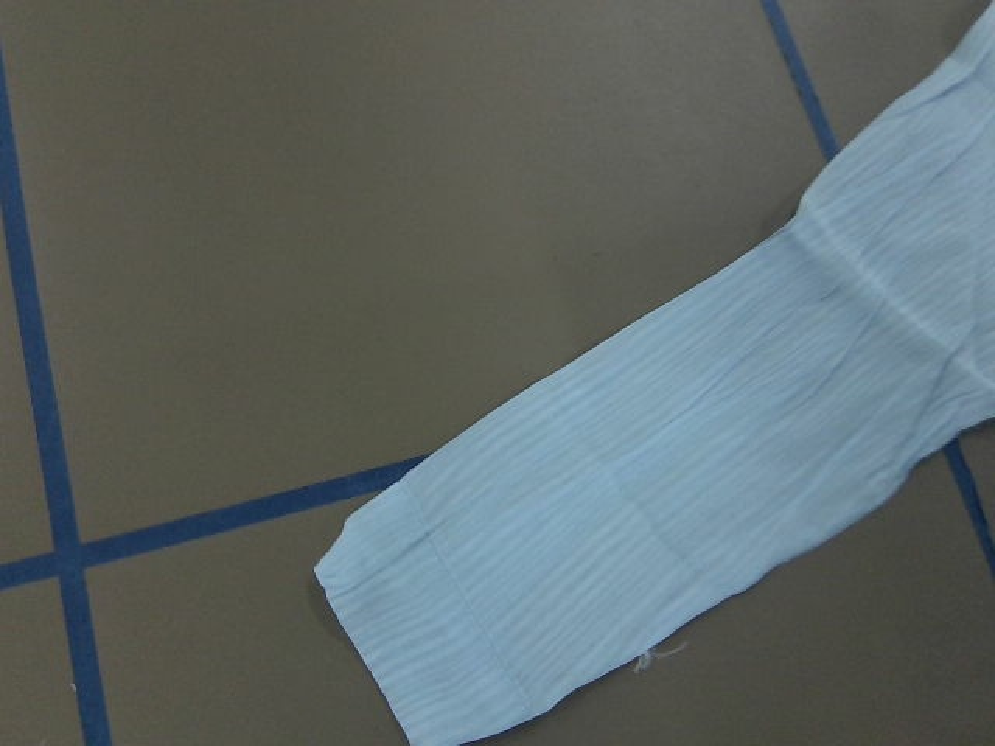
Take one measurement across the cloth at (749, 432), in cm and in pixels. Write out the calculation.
Real size ~ 13.1 cm
Endpoints: (653, 311), (831, 535)
Size in pixels = sqrt((831 - 653)**2 + (535 - 311)**2) = 286 px
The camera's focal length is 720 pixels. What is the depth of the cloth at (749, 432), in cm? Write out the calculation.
Depth = focal length * real size / size in pixels = 720 * 13.1 / 286 = 33.0 cm
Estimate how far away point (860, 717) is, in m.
0.315
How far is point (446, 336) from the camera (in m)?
0.331
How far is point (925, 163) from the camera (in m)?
0.381
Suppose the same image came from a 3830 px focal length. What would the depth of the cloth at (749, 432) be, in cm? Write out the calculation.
Depth = focal length * real size / size in pixels = 3830 * 13.1 / 286 = 175.4 cm
